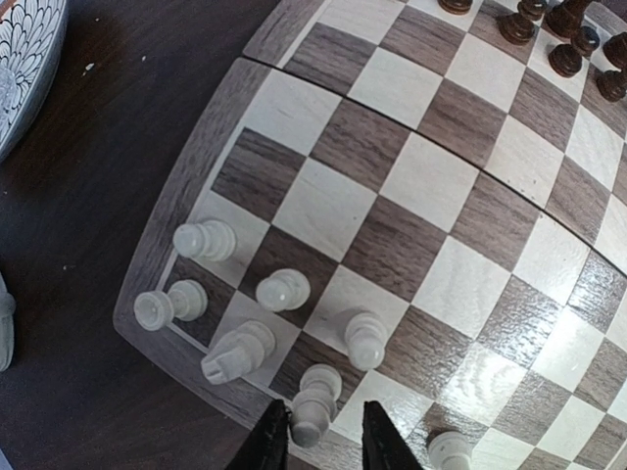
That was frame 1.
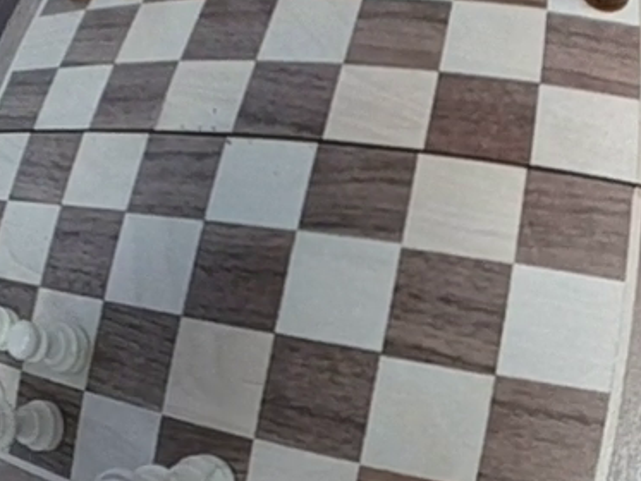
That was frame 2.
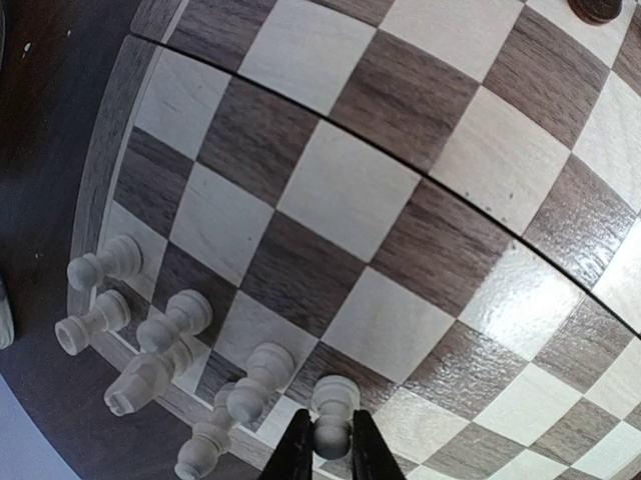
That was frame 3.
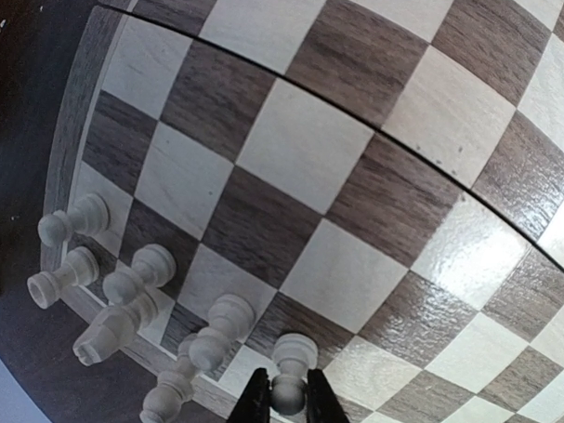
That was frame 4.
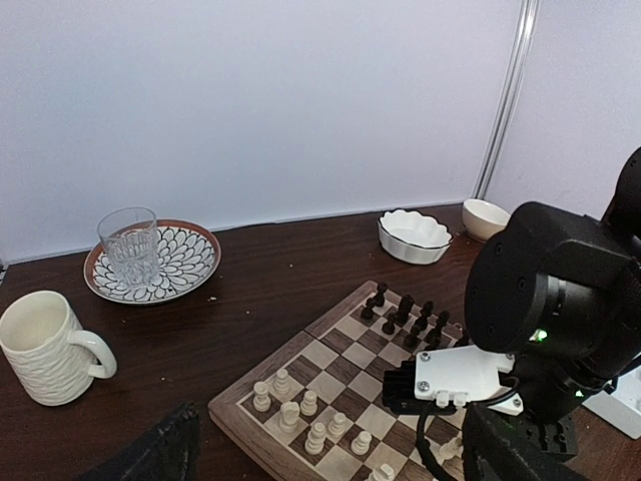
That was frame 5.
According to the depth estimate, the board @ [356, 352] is 36.4 centimetres from the camera.
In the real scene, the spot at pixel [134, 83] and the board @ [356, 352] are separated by 49.6 centimetres, point to point.
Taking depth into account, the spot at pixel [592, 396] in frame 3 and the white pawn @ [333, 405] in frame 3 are 9.3 centimetres apart.
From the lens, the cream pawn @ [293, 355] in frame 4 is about 9.6 centimetres away.
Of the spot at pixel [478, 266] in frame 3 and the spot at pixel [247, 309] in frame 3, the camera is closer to the spot at pixel [478, 266] in frame 3.
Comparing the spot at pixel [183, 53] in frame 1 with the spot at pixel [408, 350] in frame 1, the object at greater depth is the spot at pixel [183, 53] in frame 1.
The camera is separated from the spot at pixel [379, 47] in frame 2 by 17.8 centimetres.
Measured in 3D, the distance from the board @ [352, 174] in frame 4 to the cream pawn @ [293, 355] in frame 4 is 6.1 centimetres.
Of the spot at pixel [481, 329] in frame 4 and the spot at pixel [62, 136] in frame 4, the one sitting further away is the spot at pixel [62, 136] in frame 4.
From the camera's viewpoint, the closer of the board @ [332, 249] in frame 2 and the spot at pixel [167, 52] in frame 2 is the board @ [332, 249] in frame 2.
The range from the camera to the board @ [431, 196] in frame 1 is 11.8 centimetres.
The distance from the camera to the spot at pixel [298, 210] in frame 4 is 9.1 centimetres.
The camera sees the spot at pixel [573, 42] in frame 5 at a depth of 57.2 centimetres.
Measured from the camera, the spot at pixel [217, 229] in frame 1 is 12.0 centimetres away.
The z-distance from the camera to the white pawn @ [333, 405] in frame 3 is 9.4 centimetres.
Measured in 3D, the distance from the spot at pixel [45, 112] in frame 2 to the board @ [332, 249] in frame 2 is 13.7 centimetres.
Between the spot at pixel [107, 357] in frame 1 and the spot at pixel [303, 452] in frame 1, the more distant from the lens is the spot at pixel [107, 357] in frame 1.
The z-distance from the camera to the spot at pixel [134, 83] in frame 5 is 41.3 centimetres.
